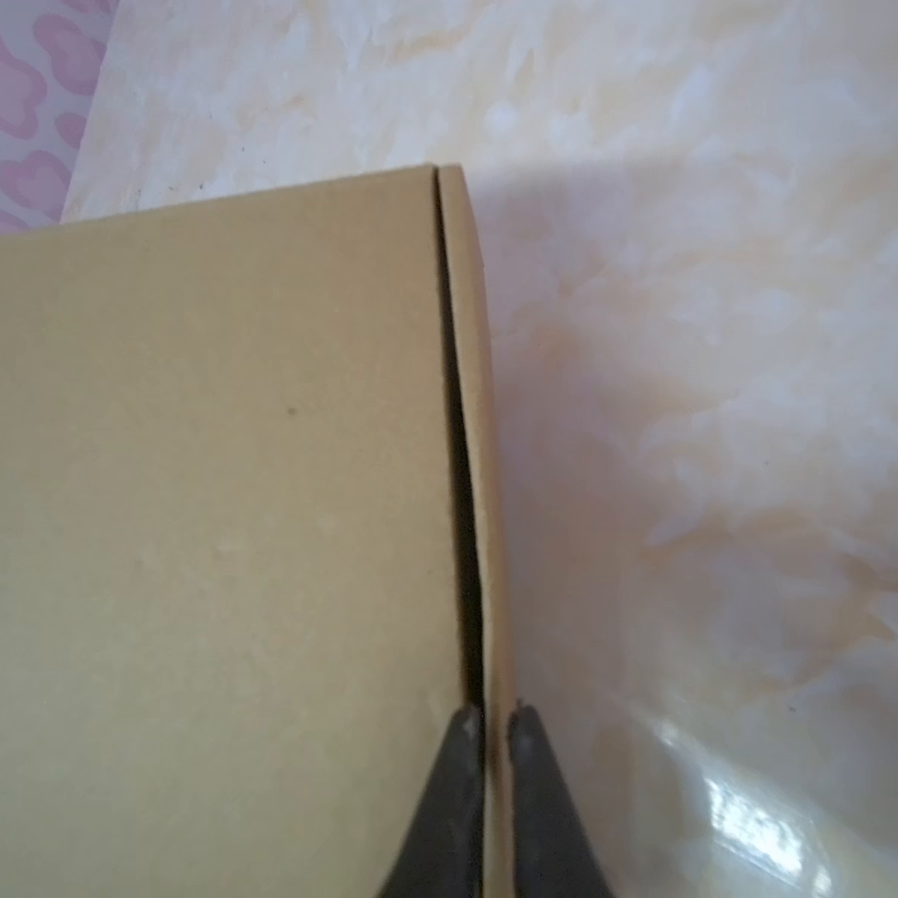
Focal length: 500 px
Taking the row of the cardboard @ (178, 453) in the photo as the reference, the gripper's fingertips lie below it.
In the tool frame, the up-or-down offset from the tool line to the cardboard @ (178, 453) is 1.4 inches up.
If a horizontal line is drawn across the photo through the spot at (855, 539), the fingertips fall below it.
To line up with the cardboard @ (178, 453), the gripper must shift left.
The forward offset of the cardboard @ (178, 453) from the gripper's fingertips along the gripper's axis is 1.6 inches.
